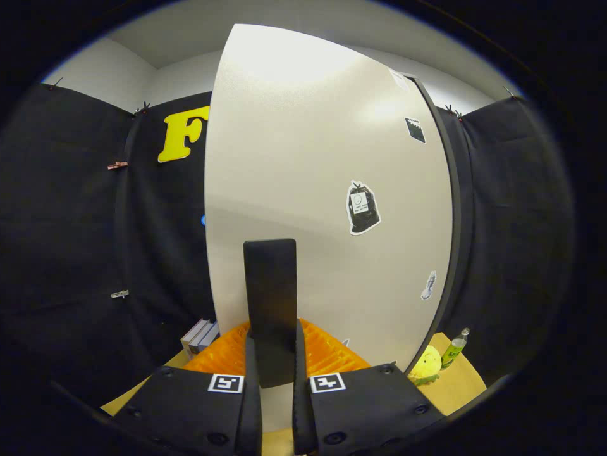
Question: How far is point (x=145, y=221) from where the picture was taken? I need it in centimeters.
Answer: 68.1 cm

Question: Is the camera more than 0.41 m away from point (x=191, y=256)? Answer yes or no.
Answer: Yes

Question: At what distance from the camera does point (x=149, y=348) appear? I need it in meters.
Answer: 0.642 m

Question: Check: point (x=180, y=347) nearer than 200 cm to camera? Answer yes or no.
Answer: Yes

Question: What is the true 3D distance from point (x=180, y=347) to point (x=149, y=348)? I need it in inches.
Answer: 7.6 in

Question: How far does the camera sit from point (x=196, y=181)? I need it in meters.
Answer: 0.706 m

